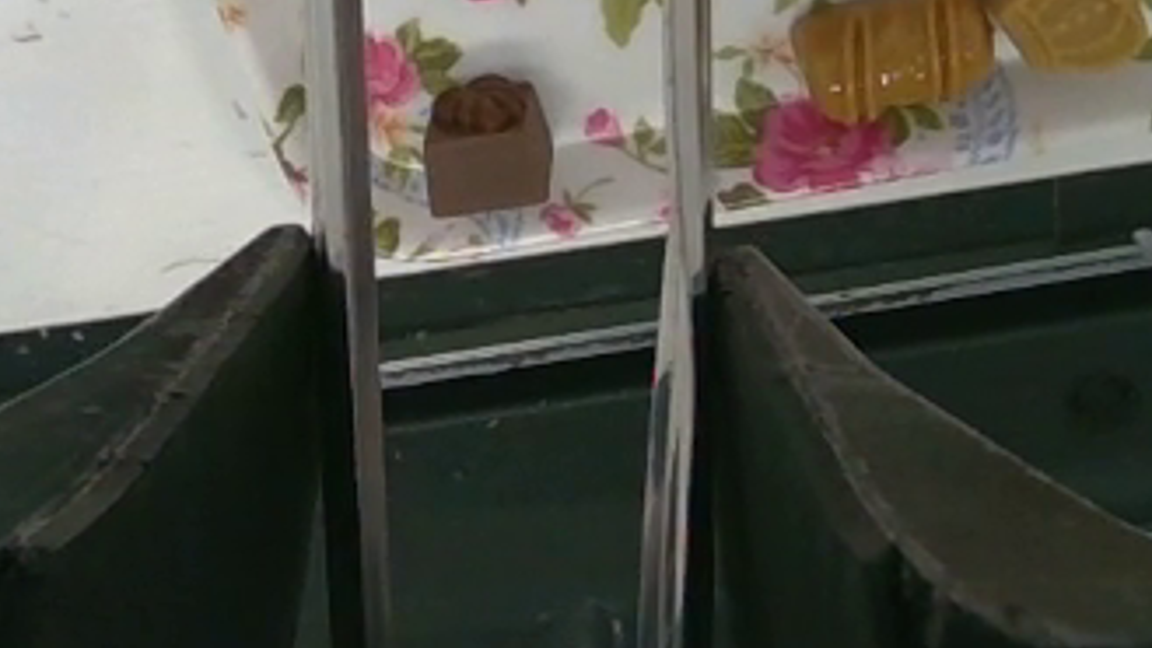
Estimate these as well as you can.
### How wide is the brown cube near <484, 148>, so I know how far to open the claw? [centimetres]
2.2cm

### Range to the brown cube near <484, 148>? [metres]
0.257m

